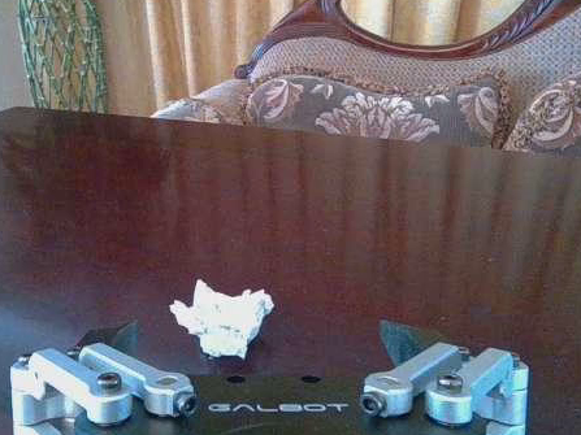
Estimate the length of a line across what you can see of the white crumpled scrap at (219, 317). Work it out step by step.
Real size ~ 2.7 cm
Endpoints: (213, 355), (223, 294)
Size in the image = sqrt((223 - 213)**2 + (355 - 294)**2) = 62 px
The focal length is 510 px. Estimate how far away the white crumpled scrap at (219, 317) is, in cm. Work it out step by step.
Distance = focal length * real size / size in the image = 510 * 2.7 / 62 = 22.2 cm
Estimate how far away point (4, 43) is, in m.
2.62
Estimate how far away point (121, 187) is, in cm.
41.0
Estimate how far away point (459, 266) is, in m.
0.28
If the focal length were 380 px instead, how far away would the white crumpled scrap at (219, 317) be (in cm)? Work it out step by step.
Distance = focal length * real size / size in the image = 380 * 2.7 / 62 = 16.5 cm
